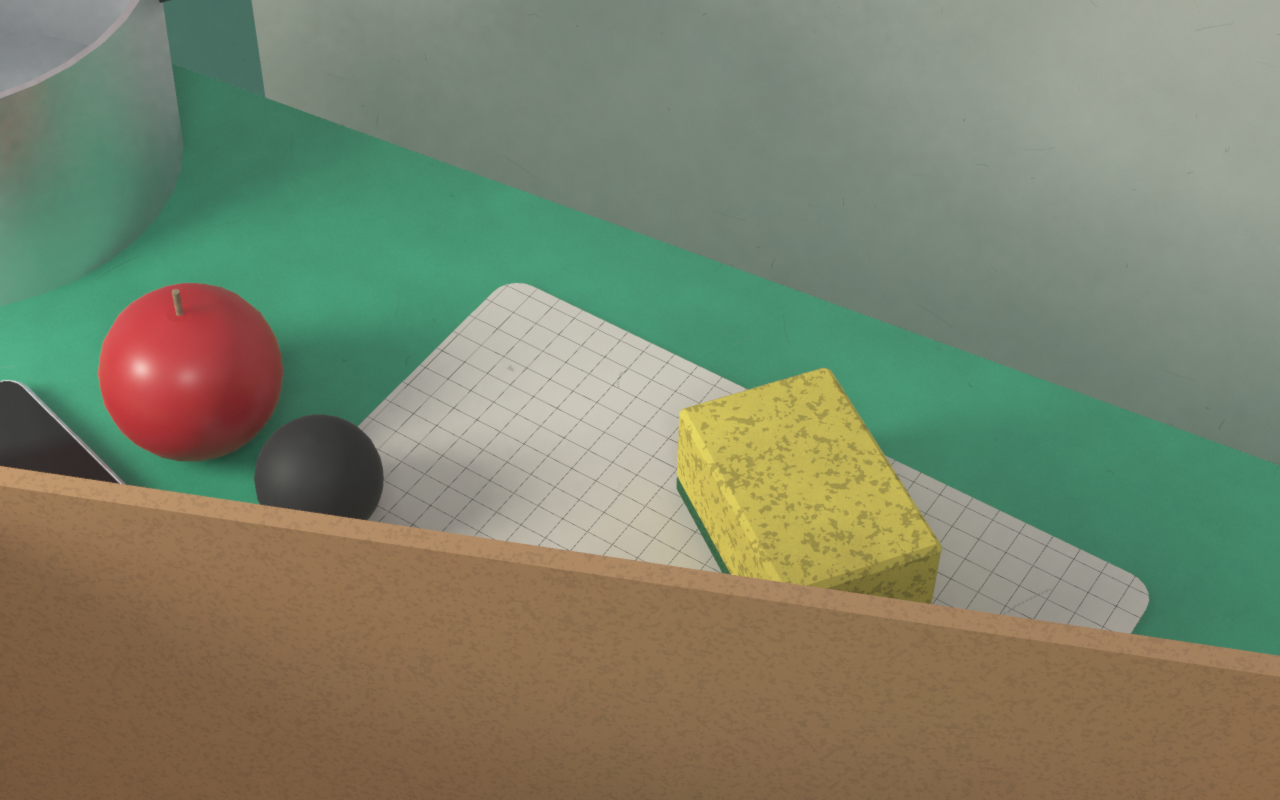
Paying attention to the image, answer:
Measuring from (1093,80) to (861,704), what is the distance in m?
0.589

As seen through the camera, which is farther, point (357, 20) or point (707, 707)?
point (357, 20)

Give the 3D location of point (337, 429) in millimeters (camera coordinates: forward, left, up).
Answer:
(725, 99, -10)

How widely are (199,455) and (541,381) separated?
12.6cm

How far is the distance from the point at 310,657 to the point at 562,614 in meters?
0.075

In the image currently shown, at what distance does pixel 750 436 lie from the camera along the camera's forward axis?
0.725 meters

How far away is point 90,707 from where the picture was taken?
60.7 cm

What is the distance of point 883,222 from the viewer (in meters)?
1.188

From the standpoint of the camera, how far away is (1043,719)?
1.753 ft

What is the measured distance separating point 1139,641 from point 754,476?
218 mm

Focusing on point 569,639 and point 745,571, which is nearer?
point 569,639

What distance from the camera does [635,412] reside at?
30.99 inches

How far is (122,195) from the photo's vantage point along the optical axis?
0.825 m

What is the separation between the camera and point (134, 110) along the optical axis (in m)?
0.811

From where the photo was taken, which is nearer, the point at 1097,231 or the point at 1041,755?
the point at 1041,755

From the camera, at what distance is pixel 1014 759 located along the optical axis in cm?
54.8

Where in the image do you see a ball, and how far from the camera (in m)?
[320,468], 0.715 m

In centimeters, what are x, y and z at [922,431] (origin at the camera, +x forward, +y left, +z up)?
(78.5, -10.1, -1.1)
